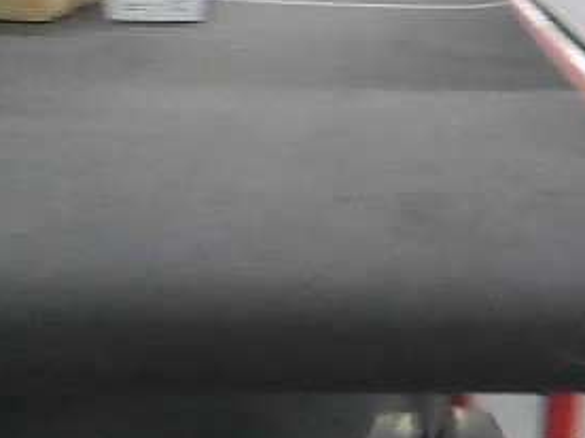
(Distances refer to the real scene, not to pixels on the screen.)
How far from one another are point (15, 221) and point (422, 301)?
0.312 m

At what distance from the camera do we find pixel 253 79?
4.235 feet

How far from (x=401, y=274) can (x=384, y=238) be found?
63 mm

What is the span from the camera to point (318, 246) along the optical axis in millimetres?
756

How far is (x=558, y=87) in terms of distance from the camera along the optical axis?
1.251 m

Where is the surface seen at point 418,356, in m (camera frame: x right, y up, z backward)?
(0.083, -0.091, -0.689)

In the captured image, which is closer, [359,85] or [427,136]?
[427,136]

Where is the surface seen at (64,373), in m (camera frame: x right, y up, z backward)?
(-0.144, -0.100, -0.705)

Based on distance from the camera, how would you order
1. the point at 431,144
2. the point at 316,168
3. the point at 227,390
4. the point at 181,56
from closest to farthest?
the point at 227,390, the point at 316,168, the point at 431,144, the point at 181,56

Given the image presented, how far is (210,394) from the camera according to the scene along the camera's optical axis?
65.3 centimetres

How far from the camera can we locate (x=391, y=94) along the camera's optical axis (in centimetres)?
121.9

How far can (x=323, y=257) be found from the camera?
741mm

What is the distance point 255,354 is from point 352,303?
0.071m

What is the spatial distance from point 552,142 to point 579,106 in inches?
6.61

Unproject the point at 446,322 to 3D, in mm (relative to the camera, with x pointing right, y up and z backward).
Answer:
(101, -69, -688)

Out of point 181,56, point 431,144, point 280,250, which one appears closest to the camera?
point 280,250

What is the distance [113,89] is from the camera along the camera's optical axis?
121.8 cm

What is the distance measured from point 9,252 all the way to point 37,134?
30.8cm

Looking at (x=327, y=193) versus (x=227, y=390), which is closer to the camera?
(x=227, y=390)

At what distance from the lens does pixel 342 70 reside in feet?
4.392

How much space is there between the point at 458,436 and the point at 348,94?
1.123 m

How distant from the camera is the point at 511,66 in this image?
137.9 cm

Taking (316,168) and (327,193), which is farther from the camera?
(316,168)
